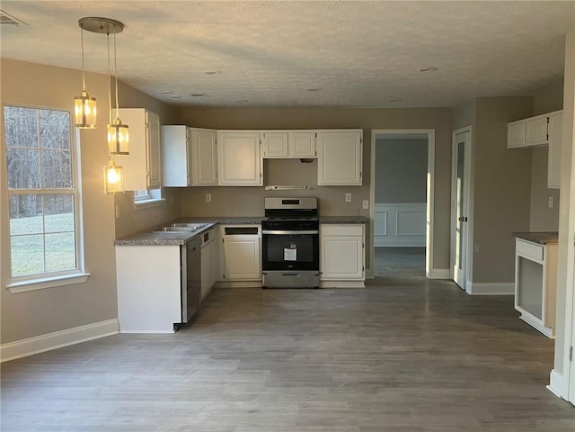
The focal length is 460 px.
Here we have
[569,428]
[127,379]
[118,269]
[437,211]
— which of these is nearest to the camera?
[569,428]

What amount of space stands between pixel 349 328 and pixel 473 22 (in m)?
2.92

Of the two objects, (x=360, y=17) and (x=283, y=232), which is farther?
(x=283, y=232)

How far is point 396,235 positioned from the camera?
9883mm

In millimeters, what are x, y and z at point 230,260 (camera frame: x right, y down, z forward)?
(-775, 604, 6312)

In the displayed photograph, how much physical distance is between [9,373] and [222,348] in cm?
164

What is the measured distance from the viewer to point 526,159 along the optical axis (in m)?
5.77

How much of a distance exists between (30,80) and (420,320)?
4263 mm

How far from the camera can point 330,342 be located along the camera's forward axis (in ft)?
13.8

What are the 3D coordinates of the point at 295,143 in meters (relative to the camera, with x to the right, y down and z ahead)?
(0.11, -1.01, 6.51)

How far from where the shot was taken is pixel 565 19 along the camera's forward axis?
9.46 ft

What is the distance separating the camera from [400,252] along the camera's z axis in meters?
9.21

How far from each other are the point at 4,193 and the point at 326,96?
3.62 meters

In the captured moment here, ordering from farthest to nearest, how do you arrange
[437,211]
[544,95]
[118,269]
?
1. [437,211]
2. [544,95]
3. [118,269]

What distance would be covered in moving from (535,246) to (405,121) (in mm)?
2875

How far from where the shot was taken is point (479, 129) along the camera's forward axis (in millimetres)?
5777

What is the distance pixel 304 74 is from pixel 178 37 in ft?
4.90

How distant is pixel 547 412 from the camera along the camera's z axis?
2.95 meters

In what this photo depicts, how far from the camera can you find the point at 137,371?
3.60 meters

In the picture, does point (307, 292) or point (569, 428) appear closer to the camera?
point (569, 428)

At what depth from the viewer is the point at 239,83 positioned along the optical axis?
15.9 ft

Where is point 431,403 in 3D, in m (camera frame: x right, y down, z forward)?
(0.95, 1.23, 3.05)

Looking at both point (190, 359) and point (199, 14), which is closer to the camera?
point (199, 14)
